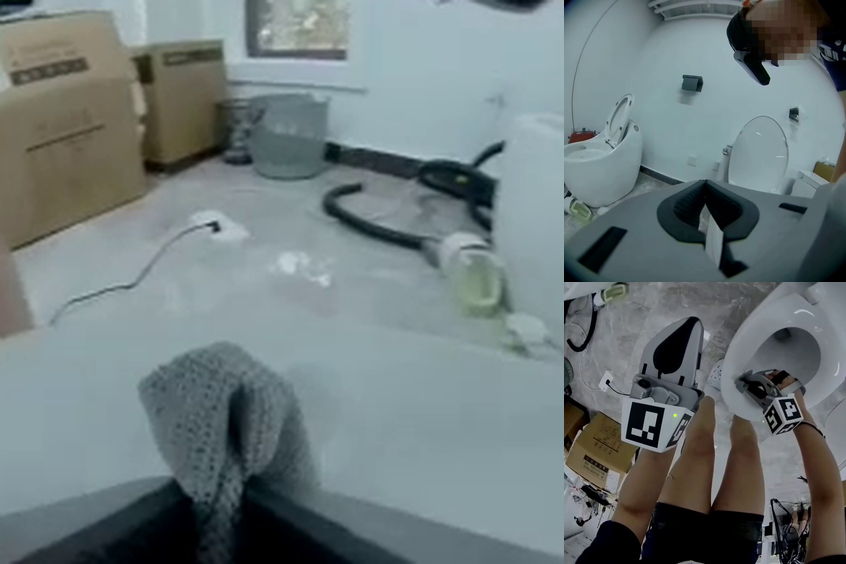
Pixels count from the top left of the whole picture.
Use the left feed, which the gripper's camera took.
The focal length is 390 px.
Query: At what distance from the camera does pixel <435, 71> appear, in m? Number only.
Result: 1.42
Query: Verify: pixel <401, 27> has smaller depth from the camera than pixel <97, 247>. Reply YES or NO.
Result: NO
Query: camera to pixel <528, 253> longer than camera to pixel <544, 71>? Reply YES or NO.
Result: NO
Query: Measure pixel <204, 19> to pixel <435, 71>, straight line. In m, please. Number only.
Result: 1.41
